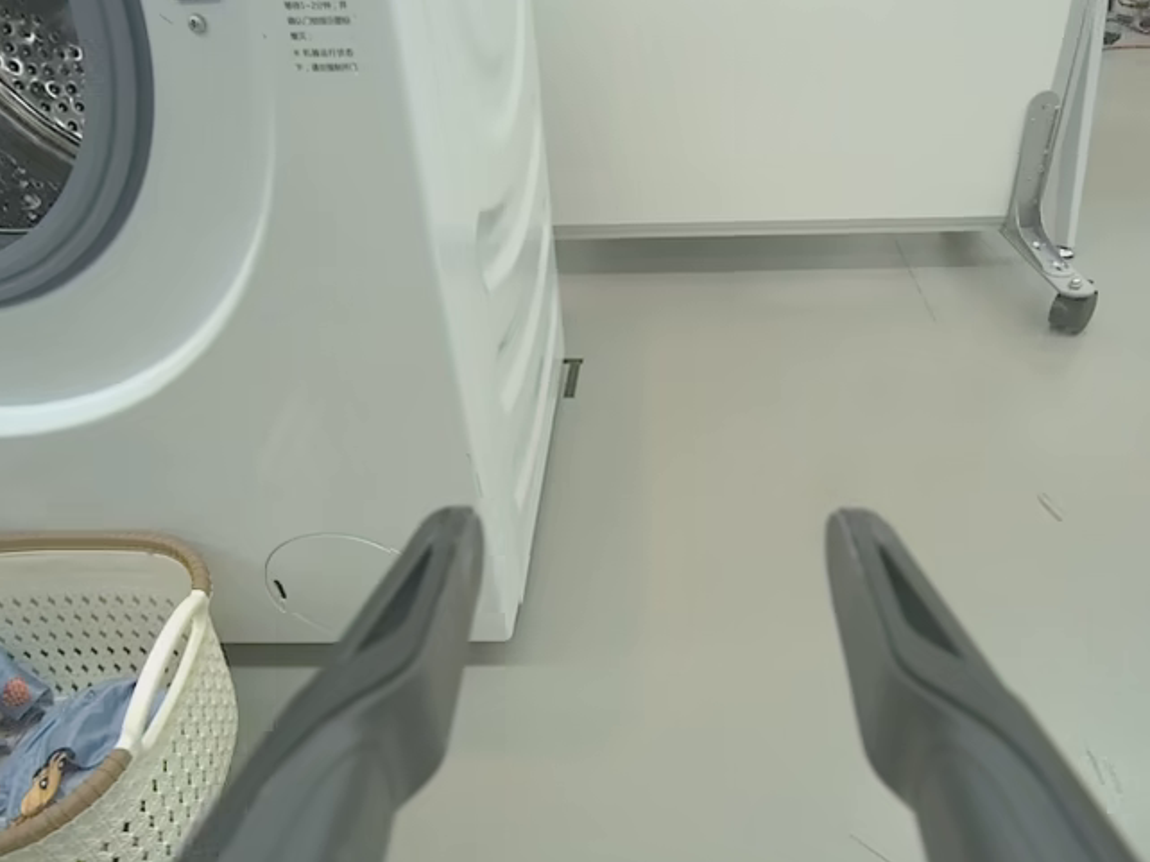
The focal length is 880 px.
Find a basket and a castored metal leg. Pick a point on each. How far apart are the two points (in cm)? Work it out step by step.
Basket: at (83, 601), depth ≈ 57.8 cm
Castored metal leg: at (1038, 147), depth ≈ 100.3 cm
Difference in the image plane ≈ 96.9 cm
Depth difference = 100.3 - 57.8 = 42.5 cm
Total distance = sqrt(difference in the image plane^2 + depth difference^2) = sqrt(96.9^2 + 42.5^2) = 105.8 cm
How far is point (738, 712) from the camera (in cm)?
60.4
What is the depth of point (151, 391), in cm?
49.5
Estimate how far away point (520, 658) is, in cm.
65.1
